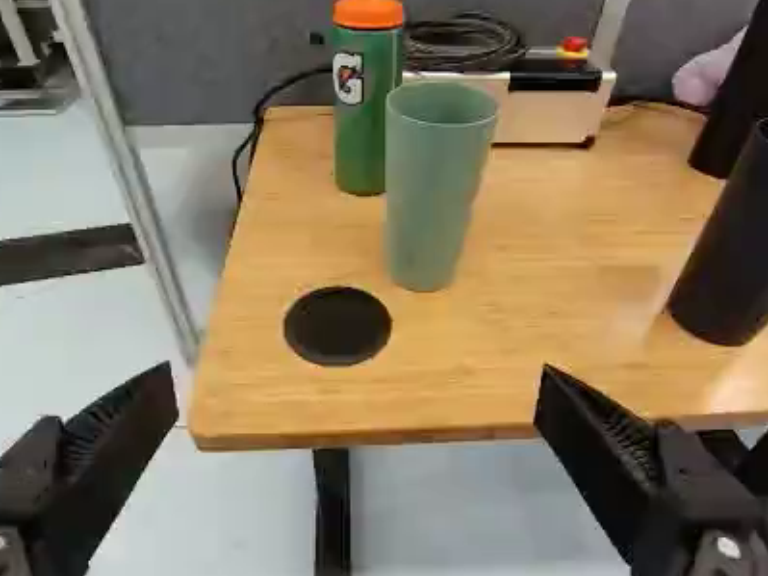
Estimate the width of the green cup: is it above 0.05 meters? -> Yes.
If the green cup is your reference, is the black disc up or down in this image? -> Down.
Tell me whether the green bottle needs to go down or up in the image to reach the black disc. -> Down.
Is the black disc narrower than 0.12 meters or not? -> Yes.
